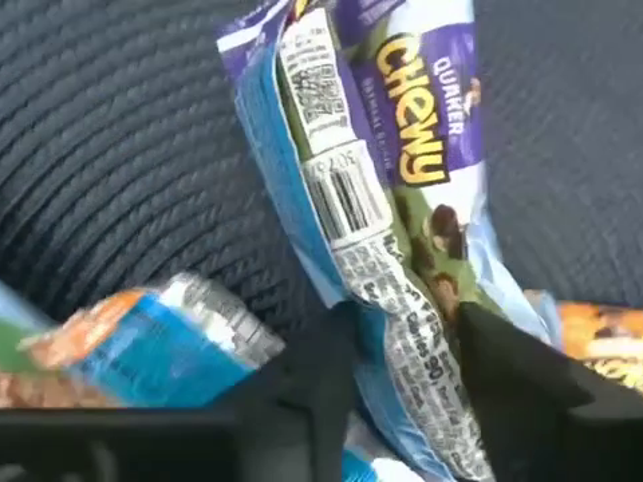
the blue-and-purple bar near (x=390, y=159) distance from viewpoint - 9.3 centimeters
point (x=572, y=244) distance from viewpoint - 13.0 centimeters
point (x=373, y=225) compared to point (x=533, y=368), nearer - Point (x=533, y=368)
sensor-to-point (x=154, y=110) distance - 11.8 centimeters
